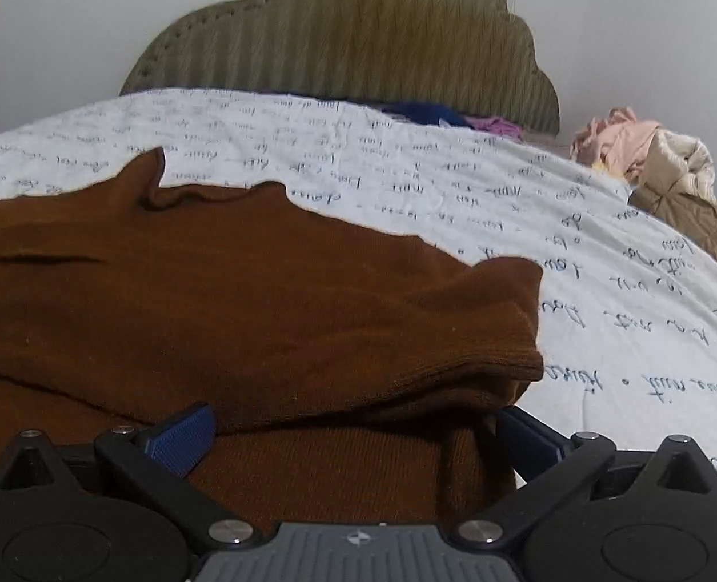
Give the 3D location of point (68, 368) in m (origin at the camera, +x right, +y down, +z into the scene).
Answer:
(-0.113, 0.029, 0.135)

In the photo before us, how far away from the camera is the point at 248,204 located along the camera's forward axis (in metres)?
0.316

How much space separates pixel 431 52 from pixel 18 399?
1755 millimetres

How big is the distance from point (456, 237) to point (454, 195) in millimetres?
116

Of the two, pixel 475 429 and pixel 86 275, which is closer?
pixel 475 429

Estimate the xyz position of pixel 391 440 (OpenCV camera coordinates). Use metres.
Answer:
(0.012, 0.054, 0.147)

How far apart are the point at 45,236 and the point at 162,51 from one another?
45.38 inches

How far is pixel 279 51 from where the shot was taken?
1.228m

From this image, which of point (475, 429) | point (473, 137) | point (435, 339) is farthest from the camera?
point (473, 137)

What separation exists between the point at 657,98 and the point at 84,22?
2.435 meters

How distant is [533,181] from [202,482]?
54.7 cm

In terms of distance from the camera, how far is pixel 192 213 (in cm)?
29.1

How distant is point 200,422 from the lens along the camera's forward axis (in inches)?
4.67

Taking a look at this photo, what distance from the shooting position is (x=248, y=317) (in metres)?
0.184

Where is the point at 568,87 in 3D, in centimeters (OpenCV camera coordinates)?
(119.5, -117.5, 202.5)

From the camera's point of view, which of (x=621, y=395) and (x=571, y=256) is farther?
(x=571, y=256)

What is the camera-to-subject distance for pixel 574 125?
207.2 centimetres

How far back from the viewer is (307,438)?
142mm

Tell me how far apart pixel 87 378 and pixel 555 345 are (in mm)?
235

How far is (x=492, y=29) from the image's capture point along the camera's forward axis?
1579mm

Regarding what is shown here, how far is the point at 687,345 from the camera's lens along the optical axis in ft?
0.776

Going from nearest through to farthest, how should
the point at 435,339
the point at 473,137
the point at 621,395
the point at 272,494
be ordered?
the point at 272,494, the point at 435,339, the point at 621,395, the point at 473,137

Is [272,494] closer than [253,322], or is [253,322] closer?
[272,494]
